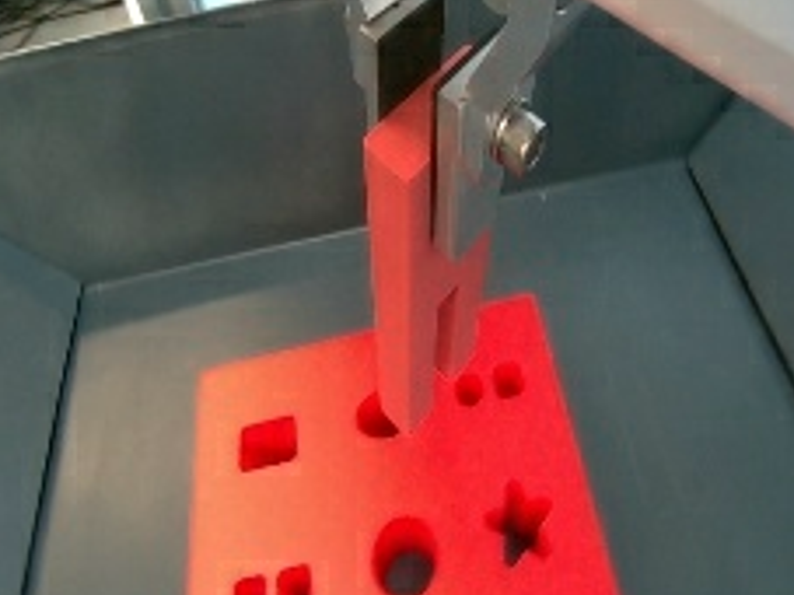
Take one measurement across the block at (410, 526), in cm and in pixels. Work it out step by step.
Actual size ≈ 23.1 cm
Opposite edges: (194, 526), (599, 526)
Size in pixels = 599 - 194 = 405 px
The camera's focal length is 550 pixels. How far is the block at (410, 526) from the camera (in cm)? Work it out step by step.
Depth = focal length × actual size / size in pixels = 550 × 23.1 / 405 = 31.4 cm
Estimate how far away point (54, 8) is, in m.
1.780
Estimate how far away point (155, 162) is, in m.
0.423
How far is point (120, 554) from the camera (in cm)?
36.3
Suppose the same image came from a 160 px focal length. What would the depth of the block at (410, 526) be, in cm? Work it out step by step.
Depth = focal length × actual size / size in pixels = 160 × 23.1 / 405 = 9.1 cm
